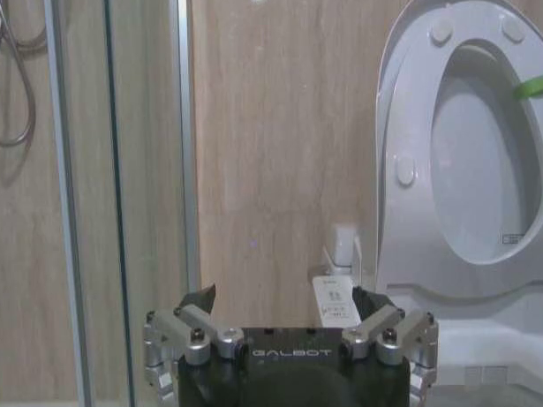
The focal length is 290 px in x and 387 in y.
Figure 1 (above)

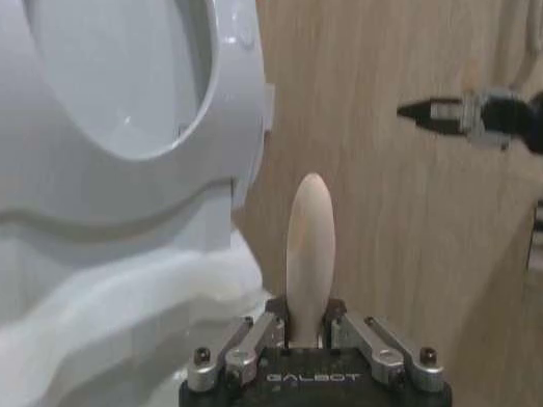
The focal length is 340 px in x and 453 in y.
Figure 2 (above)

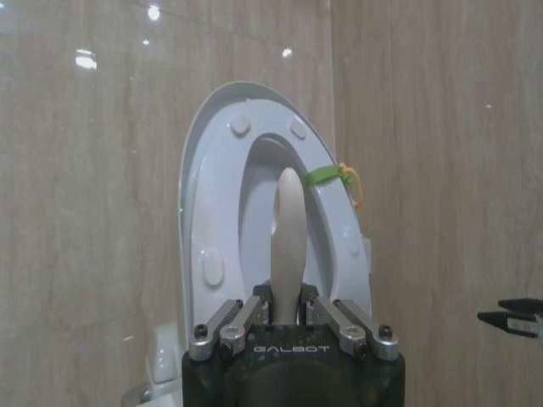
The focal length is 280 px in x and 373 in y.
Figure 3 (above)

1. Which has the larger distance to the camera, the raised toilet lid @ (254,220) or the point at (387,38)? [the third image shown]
point at (387,38)
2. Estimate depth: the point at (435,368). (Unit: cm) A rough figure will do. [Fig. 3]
78
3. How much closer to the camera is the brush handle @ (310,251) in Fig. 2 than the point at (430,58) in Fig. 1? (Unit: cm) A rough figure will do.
34
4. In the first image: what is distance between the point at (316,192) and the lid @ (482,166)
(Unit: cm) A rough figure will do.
37
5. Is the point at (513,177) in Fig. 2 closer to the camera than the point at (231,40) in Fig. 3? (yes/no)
Yes.
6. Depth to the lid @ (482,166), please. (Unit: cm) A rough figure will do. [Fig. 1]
56
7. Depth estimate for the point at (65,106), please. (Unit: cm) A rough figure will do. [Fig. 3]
57
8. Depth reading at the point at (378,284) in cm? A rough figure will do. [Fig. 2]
75
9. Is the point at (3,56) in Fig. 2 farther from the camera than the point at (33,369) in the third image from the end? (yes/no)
No.
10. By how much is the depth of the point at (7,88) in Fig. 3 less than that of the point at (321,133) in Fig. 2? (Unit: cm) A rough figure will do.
28
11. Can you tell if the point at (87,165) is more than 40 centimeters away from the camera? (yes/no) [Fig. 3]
Yes.
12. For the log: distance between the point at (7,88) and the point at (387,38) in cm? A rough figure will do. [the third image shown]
93
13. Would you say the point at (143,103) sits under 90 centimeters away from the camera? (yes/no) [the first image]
Yes.
